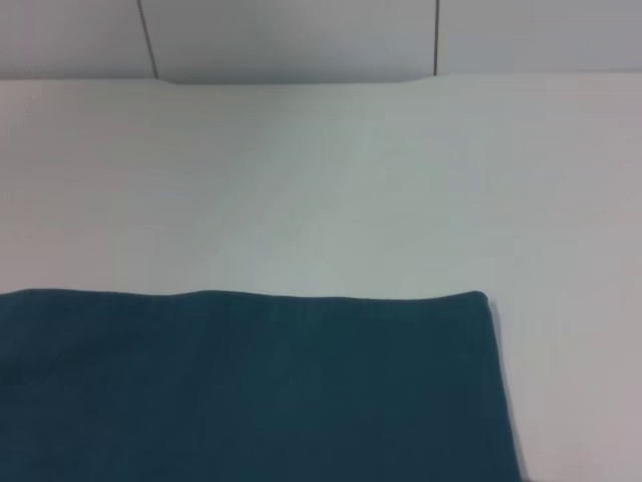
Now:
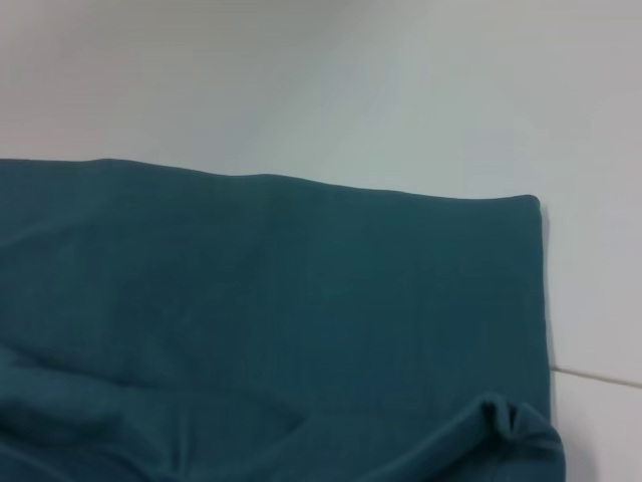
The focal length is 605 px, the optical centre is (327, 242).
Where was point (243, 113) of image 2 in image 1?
[176, 227]
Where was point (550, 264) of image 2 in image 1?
[508, 363]
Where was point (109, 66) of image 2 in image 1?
[31, 189]
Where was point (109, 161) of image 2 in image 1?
[32, 291]
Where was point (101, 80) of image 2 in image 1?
[23, 204]
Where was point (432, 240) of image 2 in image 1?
[385, 347]
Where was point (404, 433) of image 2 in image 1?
out of view
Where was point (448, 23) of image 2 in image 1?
[375, 123]
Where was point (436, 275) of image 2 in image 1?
[394, 387]
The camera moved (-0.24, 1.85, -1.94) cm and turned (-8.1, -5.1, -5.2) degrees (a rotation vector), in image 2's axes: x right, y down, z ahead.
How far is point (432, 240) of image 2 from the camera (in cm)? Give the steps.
Same point in image 1: (385, 347)
Lens distortion: small
With the camera's turn undone = (385, 347) rotated by (8.1, 5.1, 5.2) degrees = (433, 268)
Shift in y = 268 − 240 = 28 px
Pixels from centre = 268 − 242 = 26 px
Depth = (focal length × move down − pixels from centre × move ahead) ÷ shift = (605 × 1.85 − 26 × (-1.94)) ÷ 28 = (1119.25 − (-50.44)) ÷ 28 = 1169.69 ÷ 28 = 41.8 cm
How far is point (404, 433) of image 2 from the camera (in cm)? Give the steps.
Same point in image 1: out of view, so can't triangulate
Depth by eye ≈ 31.2 cm
